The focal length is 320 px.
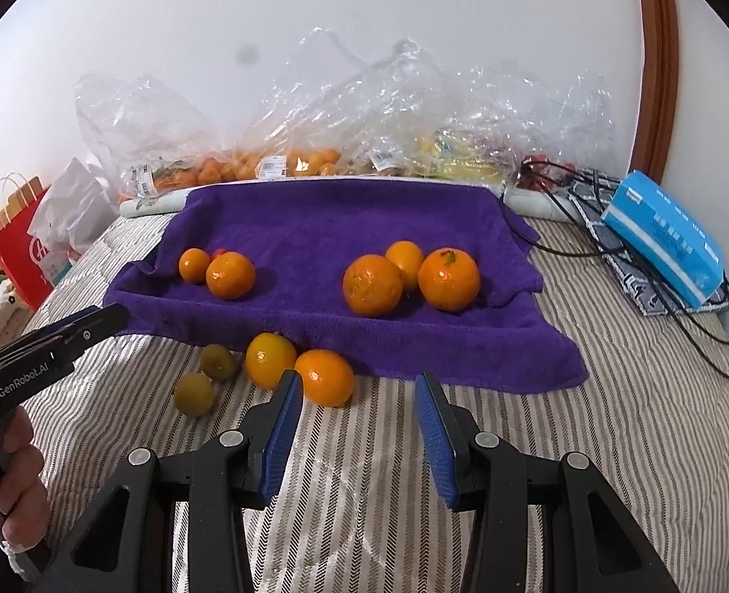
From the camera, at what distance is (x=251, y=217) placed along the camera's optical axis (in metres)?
0.34

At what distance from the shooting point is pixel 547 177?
313mm

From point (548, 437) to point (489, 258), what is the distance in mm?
148

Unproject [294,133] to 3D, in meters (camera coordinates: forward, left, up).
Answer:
(0.399, 0.098, 0.233)

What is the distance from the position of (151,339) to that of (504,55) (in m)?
0.58

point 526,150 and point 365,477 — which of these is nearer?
point 365,477

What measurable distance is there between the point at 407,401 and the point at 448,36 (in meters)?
0.48

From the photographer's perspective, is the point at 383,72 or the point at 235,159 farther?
the point at 235,159

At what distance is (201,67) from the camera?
1.230 feet

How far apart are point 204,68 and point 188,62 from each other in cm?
4.1

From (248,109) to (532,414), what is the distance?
0.53m

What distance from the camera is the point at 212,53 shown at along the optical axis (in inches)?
14.21

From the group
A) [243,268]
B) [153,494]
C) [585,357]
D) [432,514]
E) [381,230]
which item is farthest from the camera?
[381,230]

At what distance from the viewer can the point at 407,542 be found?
119 mm

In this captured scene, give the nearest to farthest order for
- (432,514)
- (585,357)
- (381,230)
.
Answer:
(432,514) → (585,357) → (381,230)

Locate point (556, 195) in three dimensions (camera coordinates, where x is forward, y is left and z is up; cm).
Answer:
(31.6, -23.2, 12.1)

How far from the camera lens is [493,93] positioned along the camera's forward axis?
30.8 centimetres

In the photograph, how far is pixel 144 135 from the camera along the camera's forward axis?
33.1cm

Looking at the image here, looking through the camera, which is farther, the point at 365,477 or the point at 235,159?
the point at 235,159

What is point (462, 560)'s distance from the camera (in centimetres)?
10.8

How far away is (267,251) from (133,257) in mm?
203

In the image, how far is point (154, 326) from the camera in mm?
217

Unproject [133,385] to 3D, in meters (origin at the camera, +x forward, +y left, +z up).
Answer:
(0.189, 0.179, -0.069)
